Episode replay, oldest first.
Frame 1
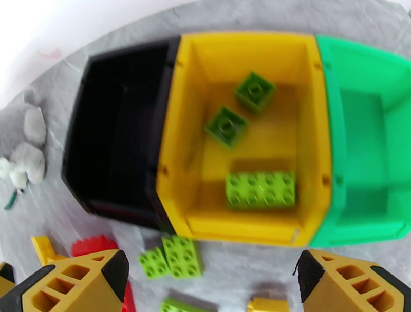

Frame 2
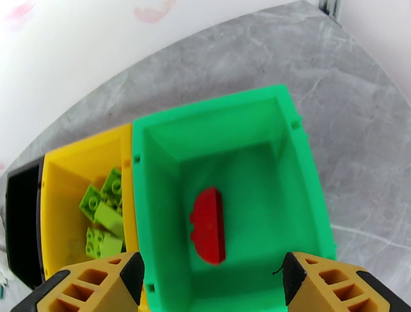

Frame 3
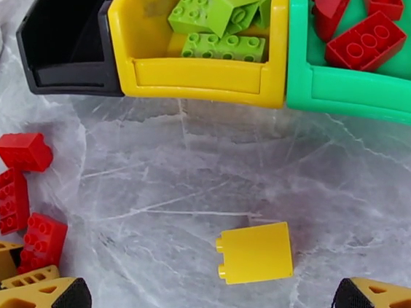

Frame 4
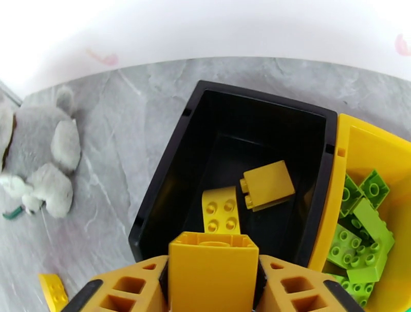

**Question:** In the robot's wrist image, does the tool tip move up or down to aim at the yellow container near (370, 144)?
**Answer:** up

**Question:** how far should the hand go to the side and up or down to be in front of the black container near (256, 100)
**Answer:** right by 3.4 cm; up by 4.9 cm

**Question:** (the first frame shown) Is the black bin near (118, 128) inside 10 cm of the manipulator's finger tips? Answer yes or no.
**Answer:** no

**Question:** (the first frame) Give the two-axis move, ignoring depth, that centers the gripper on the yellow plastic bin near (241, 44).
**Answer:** right by 2.6 cm; up by 9.5 cm

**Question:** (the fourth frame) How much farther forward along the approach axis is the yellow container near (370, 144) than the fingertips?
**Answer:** about 7.4 cm

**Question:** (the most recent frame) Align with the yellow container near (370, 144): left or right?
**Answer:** right

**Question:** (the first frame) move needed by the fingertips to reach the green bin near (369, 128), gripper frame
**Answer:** right by 17.9 cm; up by 2.5 cm; forward by 12.9 cm

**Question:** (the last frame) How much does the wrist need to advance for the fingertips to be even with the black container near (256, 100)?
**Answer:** about 10.6 cm

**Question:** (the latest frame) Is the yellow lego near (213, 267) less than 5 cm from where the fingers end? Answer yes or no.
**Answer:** yes

